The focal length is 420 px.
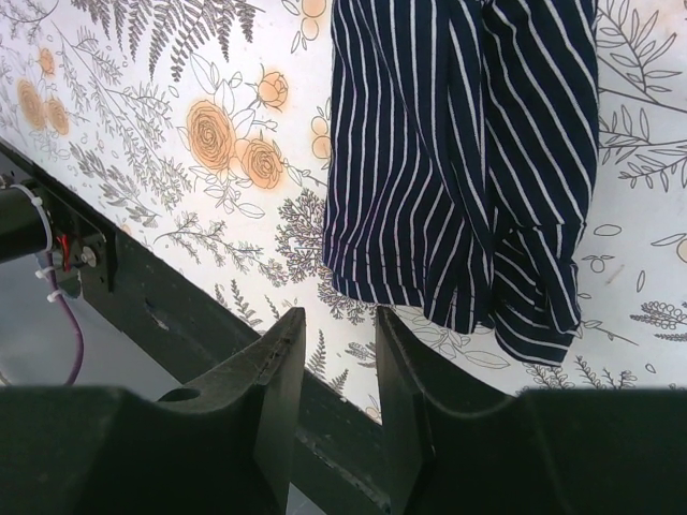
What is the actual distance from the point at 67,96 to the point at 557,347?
361 mm

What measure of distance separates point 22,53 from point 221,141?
8.64 inches

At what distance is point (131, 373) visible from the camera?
0.433m

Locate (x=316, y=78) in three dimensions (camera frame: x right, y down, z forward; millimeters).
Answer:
(-13, -84, 192)

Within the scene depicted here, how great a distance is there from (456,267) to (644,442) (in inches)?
4.86

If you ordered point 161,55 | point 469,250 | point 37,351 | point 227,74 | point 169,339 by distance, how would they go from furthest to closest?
point 37,351, point 169,339, point 161,55, point 227,74, point 469,250

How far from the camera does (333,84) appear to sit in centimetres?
17.6

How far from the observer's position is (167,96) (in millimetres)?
251

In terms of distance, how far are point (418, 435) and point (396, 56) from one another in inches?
4.70

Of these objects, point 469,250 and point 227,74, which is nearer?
point 469,250

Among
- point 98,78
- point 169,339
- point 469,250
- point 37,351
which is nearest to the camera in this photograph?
point 469,250

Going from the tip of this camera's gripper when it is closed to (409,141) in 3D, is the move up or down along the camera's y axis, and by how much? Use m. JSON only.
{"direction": "up", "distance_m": 0.064}

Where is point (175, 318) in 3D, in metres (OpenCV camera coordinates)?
(-0.137, 0.045, 0.342)

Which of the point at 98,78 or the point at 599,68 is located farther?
the point at 98,78

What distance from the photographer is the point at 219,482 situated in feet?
0.191

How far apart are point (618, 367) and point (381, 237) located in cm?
10.7

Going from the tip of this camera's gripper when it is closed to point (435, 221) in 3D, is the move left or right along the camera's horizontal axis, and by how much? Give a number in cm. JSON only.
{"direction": "right", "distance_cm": 3.5}

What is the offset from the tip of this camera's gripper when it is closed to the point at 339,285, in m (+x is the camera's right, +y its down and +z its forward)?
(-0.001, -0.008, 0.050)

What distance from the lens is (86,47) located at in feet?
0.911

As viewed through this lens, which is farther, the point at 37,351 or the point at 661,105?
the point at 37,351

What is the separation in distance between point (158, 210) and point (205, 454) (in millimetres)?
279

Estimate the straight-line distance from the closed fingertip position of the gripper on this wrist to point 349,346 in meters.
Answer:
0.098

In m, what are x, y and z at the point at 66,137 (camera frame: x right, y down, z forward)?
(-0.223, -0.100, 0.334)

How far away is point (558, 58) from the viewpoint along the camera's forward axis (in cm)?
12.6

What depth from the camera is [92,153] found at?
0.321 metres

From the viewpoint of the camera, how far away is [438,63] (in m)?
0.129

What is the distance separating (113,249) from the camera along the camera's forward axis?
359 millimetres
